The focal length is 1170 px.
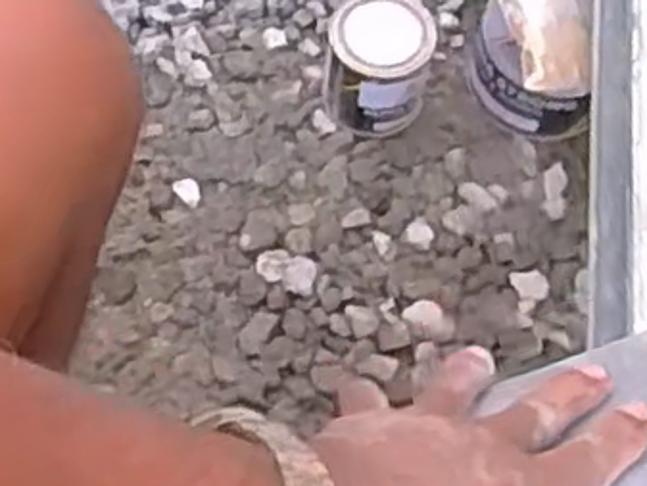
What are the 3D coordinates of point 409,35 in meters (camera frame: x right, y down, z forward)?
(0.058, -0.141, 0.807)

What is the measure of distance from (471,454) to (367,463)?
4.0cm

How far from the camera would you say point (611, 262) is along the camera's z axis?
0.63 metres

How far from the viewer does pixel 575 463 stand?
0.44 m

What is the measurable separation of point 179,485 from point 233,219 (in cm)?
50.9

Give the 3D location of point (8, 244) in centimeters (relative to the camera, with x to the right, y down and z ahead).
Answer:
(-10.4, 0.1, 38.0)

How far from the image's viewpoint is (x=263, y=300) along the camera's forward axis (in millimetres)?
806

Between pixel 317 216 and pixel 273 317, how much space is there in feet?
0.27

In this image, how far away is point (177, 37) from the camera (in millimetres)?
899

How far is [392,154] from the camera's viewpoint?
86.0 cm

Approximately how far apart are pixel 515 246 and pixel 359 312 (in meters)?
0.12

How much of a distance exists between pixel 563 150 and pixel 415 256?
143 mm

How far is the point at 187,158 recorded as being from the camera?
0.85 metres

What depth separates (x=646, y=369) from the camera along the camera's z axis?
0.51m

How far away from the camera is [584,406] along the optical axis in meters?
0.48

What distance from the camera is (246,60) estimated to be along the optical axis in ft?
2.94

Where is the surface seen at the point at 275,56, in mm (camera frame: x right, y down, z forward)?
(-37, -143, 902)
